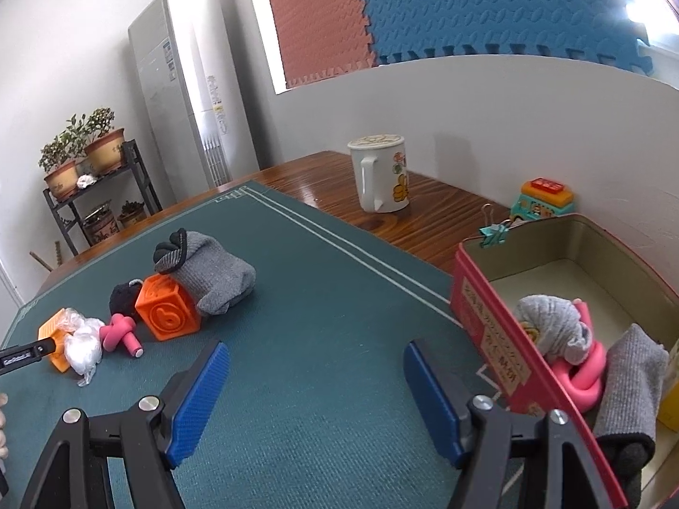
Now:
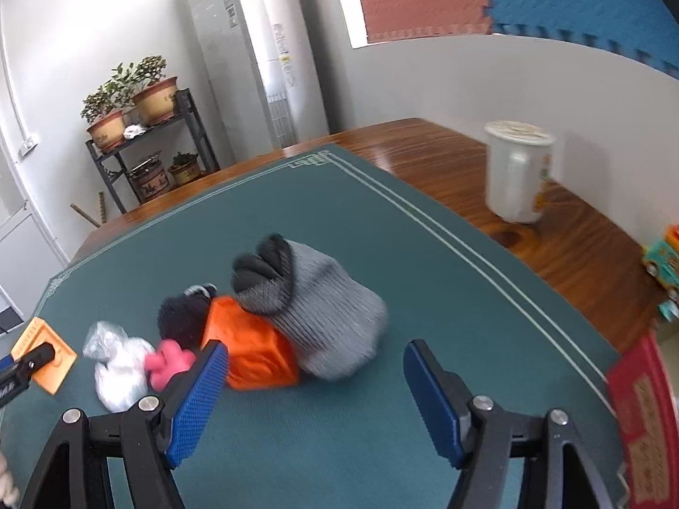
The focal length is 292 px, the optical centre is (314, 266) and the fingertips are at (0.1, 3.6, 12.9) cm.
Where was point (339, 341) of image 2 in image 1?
[216, 286]
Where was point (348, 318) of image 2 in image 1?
[223, 273]
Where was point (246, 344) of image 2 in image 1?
[161, 296]
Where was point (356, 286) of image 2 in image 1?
[230, 256]
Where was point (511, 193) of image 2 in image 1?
[366, 189]
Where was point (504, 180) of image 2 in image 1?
[362, 180]
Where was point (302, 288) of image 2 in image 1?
[191, 253]
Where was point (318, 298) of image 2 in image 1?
[202, 260]
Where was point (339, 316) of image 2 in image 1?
[217, 272]
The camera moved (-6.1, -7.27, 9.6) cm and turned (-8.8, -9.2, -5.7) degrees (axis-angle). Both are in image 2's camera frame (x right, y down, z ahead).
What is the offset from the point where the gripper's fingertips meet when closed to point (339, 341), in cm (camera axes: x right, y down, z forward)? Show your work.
Match in image 1: (216, 286)
Lens distortion: small
Corrected for the turn = (216, 286) rotated by (8.8, 9.2, 5.7) degrees = (266, 234)
Shift in y = 234 − 341 = -107 px
Pixels from centre = 234 − 266 = -32 px
Depth = (focal length × move down − pixels from centre × move ahead) / shift = (292 × (-7.27) − (-32) × 9.6) / (-107) = (-2122.84 − (-307.2)) / (-107) = -1815.64 / (-107) = 17.0 cm
Right of the camera ≈ 1.5 cm
Down from the camera ≈ 4.5 cm
From the fingertips = (right, down, depth) − fingertips = (1.5, 4.5, 17.0) − (0.1, 3.6, 12.9) = (1.4, 0.9, 4.1) cm
Between the fingers? no
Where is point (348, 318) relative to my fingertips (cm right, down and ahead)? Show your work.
Match in image 1: (223, 273)
Lens distortion: small
Corrected for the turn = (223, 273) rotated by (8.8, 9.2, 5.7) degrees = (274, 222)
Shift in y = 222 − 318 = -96 px
Pixels from centre = 222 − 266 = -44 px
Depth = (focal length × move down − pixels from centre × move ahead) / shift = (292 × (-7.27) − (-44) × 9.6) / (-96) = (-2122.84 − (-422.4)) / (-96) = -1700.44 / (-96) = 17.7 cm
Right of the camera = (x − centre x) × depth / focal length = (348 − 314) × 17.7 / 292 = 2.1 cm
Down from the camera = (y − centre y) × depth / focal length = (318 − 266) × 17.7 / 292 = 3.2 cm
From the fingertips = (right, down, depth) − fingertips = (2.1, 3.2, 17.7) − (0.1, 3.6, 12.9) = (2.0, -0.4, 4.8) cm
Between the fingers? no
